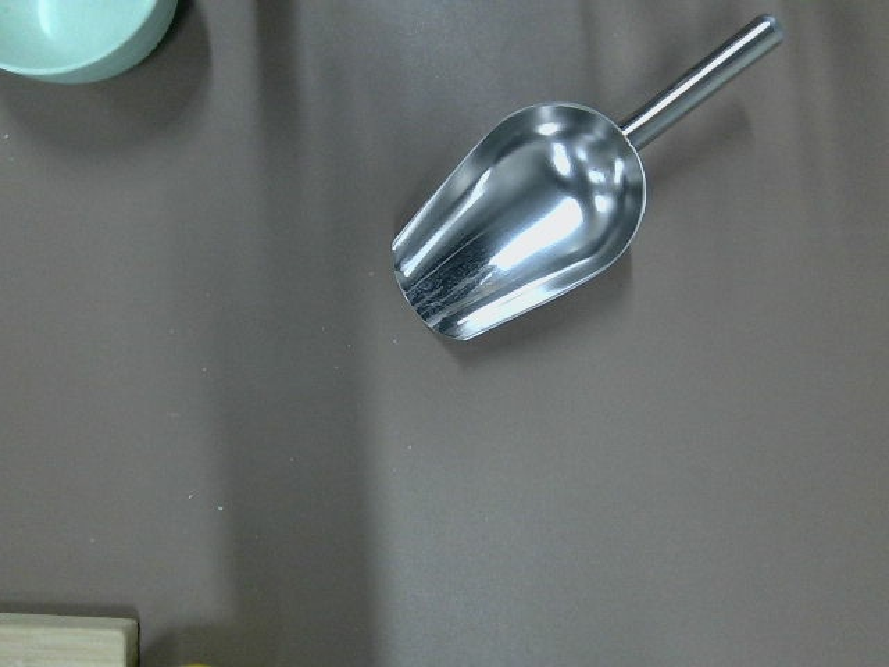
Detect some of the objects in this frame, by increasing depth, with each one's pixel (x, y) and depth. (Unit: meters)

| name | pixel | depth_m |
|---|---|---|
| metal scoop | [547, 200] | 0.354 |
| light wooden block | [25, 639] | 0.366 |
| mint green bowl | [54, 40] | 0.383 |

